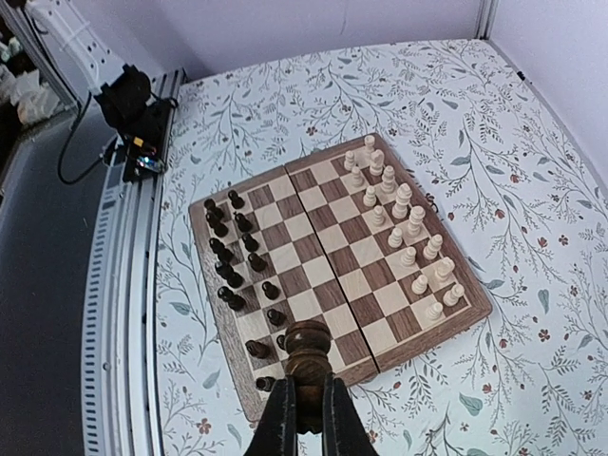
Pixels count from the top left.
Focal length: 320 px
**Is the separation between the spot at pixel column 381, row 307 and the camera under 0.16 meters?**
no

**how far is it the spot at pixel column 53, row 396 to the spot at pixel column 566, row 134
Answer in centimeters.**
94.3 centimeters

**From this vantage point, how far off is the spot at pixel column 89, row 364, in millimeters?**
349 millimeters

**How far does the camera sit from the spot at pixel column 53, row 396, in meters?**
0.327 meters

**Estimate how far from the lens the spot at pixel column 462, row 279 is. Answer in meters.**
0.329 meters

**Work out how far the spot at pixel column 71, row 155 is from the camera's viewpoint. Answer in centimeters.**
56.3 centimeters

